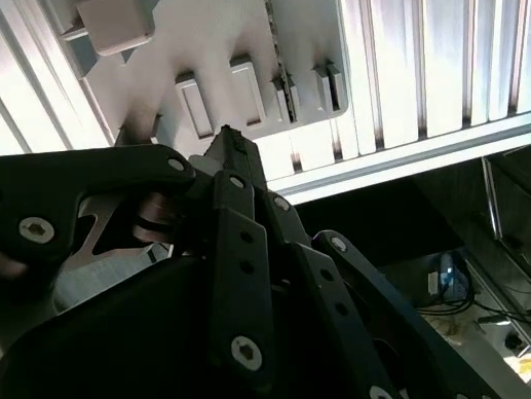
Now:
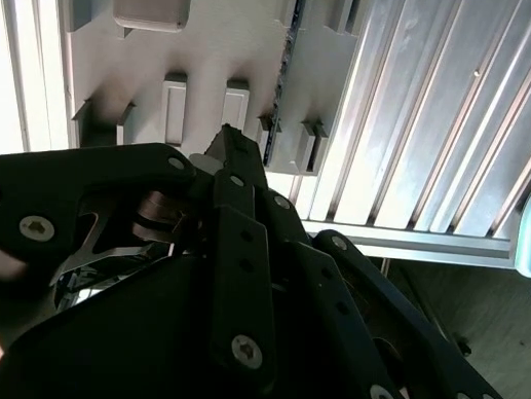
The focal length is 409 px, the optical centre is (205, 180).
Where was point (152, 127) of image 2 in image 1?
[183, 127]
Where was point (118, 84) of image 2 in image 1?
[141, 104]
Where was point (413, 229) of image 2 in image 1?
[471, 125]
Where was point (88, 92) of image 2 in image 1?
[120, 120]
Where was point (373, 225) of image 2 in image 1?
[426, 137]
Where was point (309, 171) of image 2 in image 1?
[337, 110]
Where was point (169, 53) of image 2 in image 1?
[171, 59]
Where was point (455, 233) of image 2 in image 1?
[518, 113]
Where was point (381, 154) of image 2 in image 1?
[404, 65]
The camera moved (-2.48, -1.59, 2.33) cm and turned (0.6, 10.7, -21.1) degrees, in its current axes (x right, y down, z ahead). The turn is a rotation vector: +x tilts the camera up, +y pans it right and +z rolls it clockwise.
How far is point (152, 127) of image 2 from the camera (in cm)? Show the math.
Match in image 1: (183, 127)
Lens distortion: small
With the camera's turn undone = (183, 127) rotated by (-0.6, -10.7, 21.1) degrees = (127, 111)
Shift in x = 127 - 152 = -25 px
Pixels from centre = 127 - 205 = -78 px
Depth = (focal length * move right - pixels from centre * move ahead) / shift = (409 * (-2.48) - (-78) * 2.33) / (-25) = (-1014.32 - (-181.74)) / (-25) = -832.58 / (-25) = 33.3 cm
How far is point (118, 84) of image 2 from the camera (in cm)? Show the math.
Match in image 1: (141, 104)
Lens distortion: small
With the camera's turn undone = (141, 104) rotated by (-0.6, -10.7, 21.1) degrees = (94, 72)
Shift in x = 94 - 118 = -24 px
Pixels from centre = 94 - 205 = -111 px
Depth = (focal length * move right - pixels from centre * move ahead) / shift = (409 * (-2.48) - (-111) * 2.33) / (-24) = (-1014.32 - (-258.63)) / (-24) = -755.69 / (-24) = 31.5 cm
